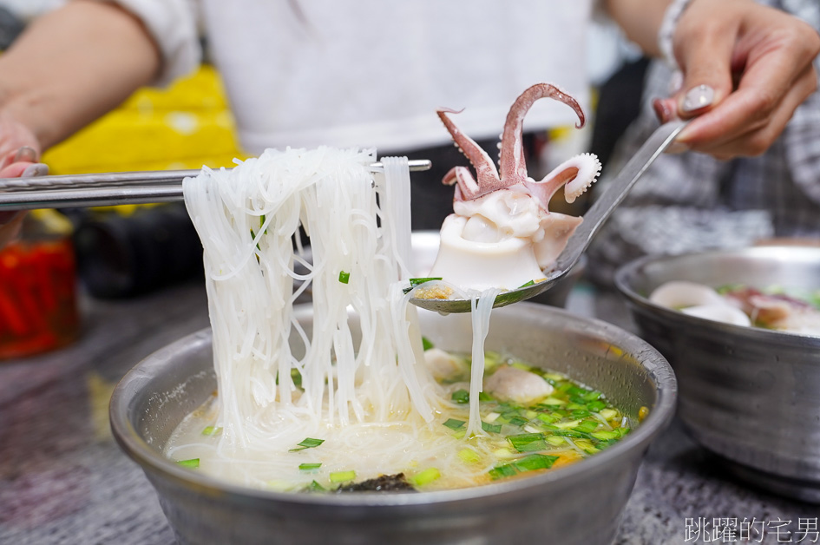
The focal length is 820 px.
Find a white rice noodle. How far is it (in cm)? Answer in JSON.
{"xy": [266, 293], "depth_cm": 29.9}
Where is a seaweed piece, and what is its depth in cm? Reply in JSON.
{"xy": [380, 484], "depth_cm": 24.7}
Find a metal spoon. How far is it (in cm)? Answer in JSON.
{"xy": [582, 230], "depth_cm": 31.0}
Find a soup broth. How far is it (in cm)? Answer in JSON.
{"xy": [423, 439], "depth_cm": 29.0}
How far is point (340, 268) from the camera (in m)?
0.301
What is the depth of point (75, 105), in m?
0.389
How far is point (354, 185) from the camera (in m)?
0.297
